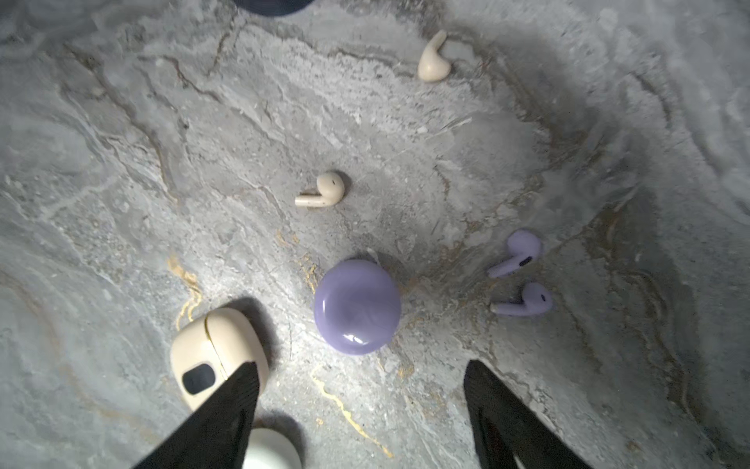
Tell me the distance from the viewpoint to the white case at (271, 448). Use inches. 5.8 inches
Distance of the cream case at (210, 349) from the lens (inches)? 5.5 inches
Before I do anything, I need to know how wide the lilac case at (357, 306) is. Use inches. 2.0 inches
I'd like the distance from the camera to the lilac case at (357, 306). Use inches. 5.8 inches
